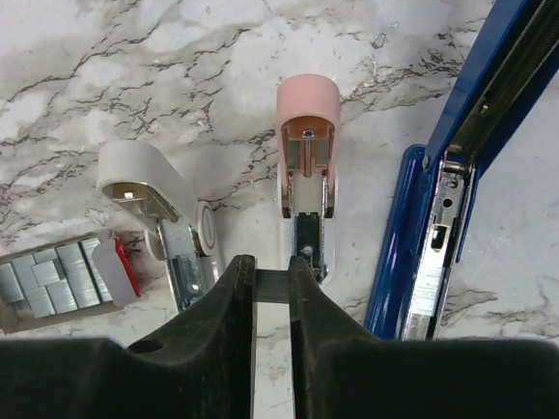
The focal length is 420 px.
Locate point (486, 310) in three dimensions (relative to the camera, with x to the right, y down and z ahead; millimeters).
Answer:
(108, 53, 215)

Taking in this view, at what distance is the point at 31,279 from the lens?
21.8cm

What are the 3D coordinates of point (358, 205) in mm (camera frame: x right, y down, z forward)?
(39, -2, 208)

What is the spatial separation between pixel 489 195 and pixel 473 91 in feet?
0.26

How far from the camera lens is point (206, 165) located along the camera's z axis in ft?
0.68

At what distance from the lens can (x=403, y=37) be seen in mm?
191

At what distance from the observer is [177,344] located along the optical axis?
2.91 inches

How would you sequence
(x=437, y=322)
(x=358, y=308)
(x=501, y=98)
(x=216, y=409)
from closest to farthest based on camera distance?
1. (x=216, y=409)
2. (x=501, y=98)
3. (x=437, y=322)
4. (x=358, y=308)

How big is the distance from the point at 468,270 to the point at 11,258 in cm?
23.8

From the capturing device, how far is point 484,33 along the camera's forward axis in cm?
14.0

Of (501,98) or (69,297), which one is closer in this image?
(501,98)

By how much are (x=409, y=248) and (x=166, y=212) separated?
11.0cm

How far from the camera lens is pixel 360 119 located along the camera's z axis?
20.0cm

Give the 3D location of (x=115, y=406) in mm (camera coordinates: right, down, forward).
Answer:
(-14, 17, 36)

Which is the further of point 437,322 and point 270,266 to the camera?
point 270,266

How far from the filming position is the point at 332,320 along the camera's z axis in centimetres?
8.7

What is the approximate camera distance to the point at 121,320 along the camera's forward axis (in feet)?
0.75

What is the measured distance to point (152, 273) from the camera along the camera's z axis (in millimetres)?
221

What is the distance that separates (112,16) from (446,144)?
0.16 m

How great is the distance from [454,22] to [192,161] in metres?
0.14

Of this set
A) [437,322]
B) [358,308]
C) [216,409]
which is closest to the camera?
[216,409]

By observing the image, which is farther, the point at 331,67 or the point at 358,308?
the point at 358,308

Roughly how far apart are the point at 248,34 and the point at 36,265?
0.16 metres
